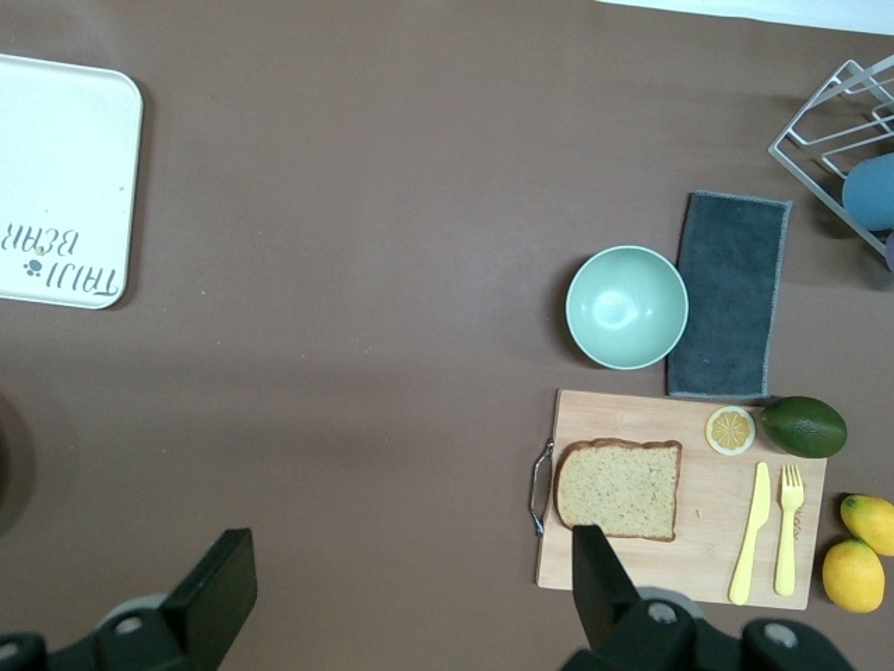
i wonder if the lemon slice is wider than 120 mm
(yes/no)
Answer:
no
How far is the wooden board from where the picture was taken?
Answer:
637 mm
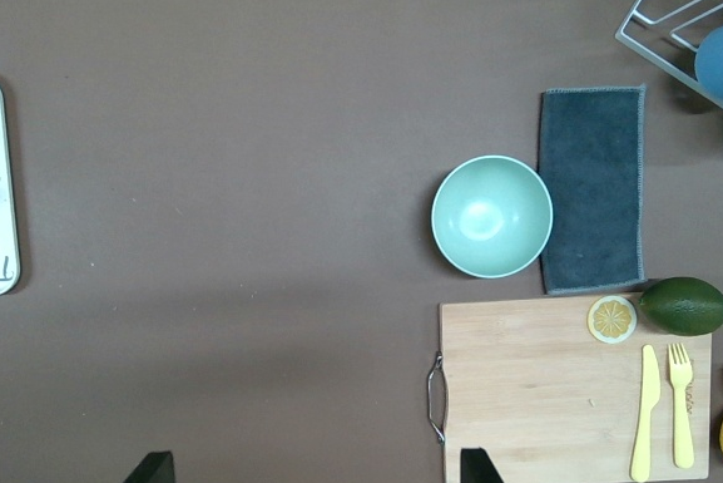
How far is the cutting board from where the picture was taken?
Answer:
590 mm
